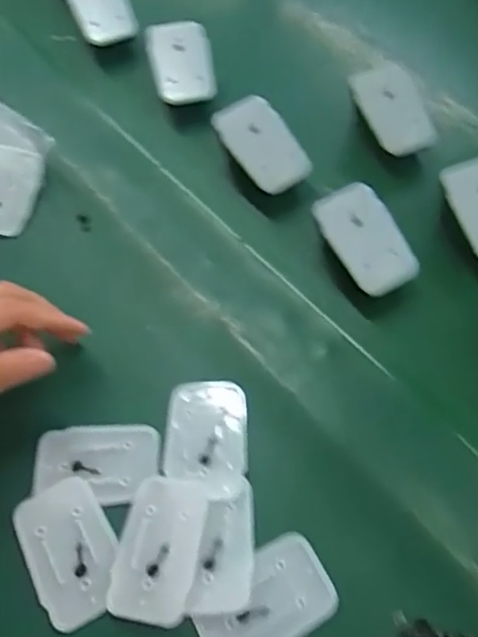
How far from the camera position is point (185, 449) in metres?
0.362

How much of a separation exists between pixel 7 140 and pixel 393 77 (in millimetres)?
285

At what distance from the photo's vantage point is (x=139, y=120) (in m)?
0.559

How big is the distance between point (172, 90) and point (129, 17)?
0.102 m

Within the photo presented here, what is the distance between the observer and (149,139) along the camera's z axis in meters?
0.559

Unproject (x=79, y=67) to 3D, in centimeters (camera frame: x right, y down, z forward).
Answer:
(-13.9, -22.0, 54.8)

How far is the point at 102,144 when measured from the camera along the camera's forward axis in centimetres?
48.1

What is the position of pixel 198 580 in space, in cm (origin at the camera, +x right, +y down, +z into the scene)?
(-2.0, 13.4, 32.8)

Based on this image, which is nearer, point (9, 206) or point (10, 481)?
point (10, 481)

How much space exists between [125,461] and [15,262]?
0.171m

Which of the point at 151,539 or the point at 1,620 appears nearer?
the point at 151,539

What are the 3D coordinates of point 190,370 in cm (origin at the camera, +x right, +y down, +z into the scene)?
(-3.1, 3.3, 40.0)

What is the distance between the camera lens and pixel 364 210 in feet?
1.300

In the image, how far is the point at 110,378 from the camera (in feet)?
1.330

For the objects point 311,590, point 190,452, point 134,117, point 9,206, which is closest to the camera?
point 311,590

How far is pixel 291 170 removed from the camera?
426mm

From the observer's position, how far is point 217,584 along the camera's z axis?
12.89 inches

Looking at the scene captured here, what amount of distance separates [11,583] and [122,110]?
1.260 feet

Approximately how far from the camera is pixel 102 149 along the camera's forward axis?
0.481 m

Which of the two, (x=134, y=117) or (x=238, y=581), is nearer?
(x=238, y=581)

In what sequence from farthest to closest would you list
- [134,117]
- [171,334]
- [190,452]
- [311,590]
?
[134,117] → [171,334] → [190,452] → [311,590]

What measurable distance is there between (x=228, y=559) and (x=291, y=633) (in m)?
0.047

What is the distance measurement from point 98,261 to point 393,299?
0.676 ft
